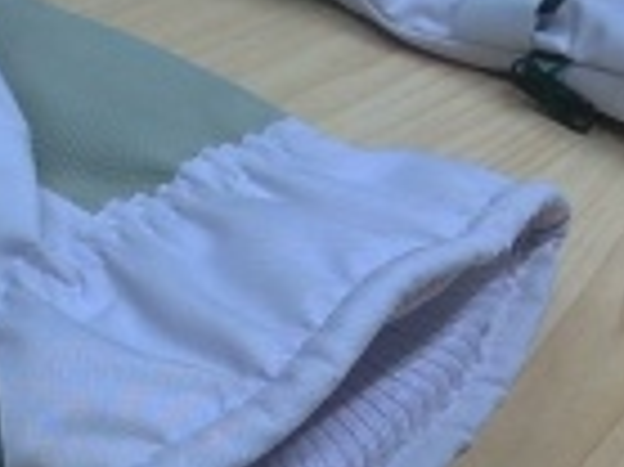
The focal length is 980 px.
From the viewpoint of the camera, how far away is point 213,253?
0.16 meters

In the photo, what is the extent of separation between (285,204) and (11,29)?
0.09m

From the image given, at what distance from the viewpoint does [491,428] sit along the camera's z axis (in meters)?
0.17

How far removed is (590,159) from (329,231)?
12.0cm

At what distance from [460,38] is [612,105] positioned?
0.179 ft

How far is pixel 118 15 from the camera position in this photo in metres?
0.31

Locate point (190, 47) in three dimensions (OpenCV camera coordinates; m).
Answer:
(-0.034, -0.053, 0.295)

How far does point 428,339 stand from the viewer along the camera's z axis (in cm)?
16.3

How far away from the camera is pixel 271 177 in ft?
0.60

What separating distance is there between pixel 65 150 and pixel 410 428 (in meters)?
0.08

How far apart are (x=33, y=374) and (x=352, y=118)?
0.492 ft

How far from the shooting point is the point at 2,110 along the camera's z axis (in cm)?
18.7

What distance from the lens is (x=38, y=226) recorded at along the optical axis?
0.534 feet

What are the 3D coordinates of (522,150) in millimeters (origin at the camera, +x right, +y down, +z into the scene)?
(57, -22, 260)

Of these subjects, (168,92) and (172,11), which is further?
(172,11)

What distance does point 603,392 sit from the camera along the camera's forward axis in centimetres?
18.3

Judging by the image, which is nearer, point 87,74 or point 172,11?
point 87,74

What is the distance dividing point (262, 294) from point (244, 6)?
19.1cm

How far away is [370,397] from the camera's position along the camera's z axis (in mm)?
155

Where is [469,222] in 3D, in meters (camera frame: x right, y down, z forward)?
(0.026, -0.002, 0.162)

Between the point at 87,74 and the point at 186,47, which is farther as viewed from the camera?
the point at 186,47
